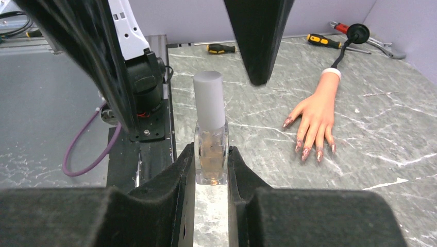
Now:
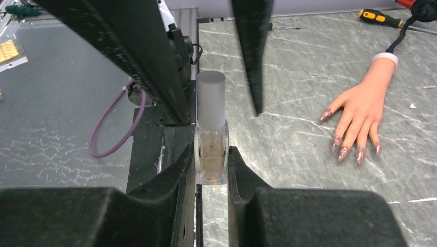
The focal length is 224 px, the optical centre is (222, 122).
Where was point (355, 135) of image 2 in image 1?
[313, 137]
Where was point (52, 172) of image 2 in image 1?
hidden
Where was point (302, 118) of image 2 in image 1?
[268, 126]
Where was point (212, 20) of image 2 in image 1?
[180, 45]
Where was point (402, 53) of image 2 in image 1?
[344, 69]
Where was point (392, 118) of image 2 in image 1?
[342, 122]
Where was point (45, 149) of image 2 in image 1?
[11, 175]
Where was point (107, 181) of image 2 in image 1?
hidden
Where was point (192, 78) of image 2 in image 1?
[165, 97]
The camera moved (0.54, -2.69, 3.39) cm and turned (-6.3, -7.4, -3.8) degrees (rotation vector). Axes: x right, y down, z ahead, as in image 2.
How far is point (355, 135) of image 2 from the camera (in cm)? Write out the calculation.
Match in image 1: (313, 137)
Lens distortion: small
With the camera's turn undone = (313, 137) rotated by (6.3, 7.4, 3.8) degrees = (348, 120)
Disparity in y = 120 - 135 = -15 px
Pixels from centre = 120 - 122 = -2 px
Depth = (focal length * move down - pixels from centre * move ahead) / disparity = (224 * (-2.69) - (-2) * 3.39) / (-15) = (-602.56 - (-6.78)) / (-15) = -595.78 / (-15) = 39.7 cm
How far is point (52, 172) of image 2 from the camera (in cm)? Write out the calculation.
Match in image 1: hidden, so can't triangulate
Estimated depth ~ 39.6 cm
